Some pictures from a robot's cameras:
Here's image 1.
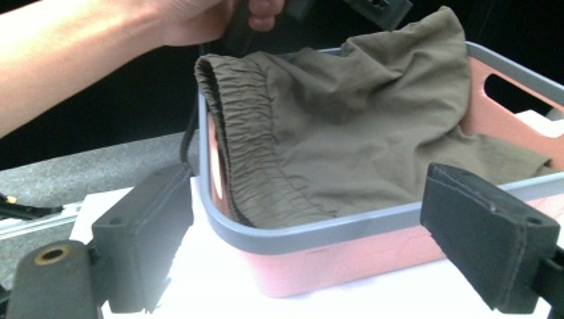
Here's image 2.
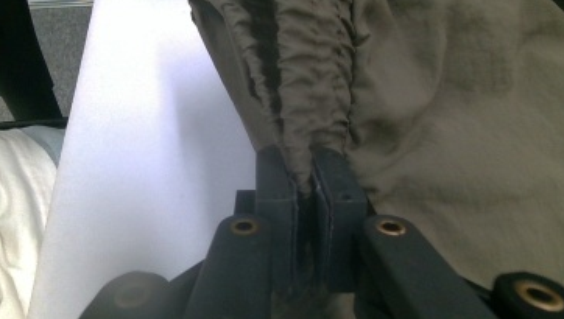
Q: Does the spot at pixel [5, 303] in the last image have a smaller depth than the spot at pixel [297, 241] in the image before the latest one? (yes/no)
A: no
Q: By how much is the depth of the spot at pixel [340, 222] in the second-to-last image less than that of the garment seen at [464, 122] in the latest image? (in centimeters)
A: 4
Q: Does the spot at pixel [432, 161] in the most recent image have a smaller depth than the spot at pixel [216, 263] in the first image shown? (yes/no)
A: yes
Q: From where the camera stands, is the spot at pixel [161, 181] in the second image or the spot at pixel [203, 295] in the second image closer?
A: spot at pixel [203, 295] in the second image
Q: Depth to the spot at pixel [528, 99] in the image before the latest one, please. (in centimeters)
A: 102
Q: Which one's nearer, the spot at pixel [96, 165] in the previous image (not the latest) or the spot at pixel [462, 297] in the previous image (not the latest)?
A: spot at pixel [462, 297] in the previous image (not the latest)
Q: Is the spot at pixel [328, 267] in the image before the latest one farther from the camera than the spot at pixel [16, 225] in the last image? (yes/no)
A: no
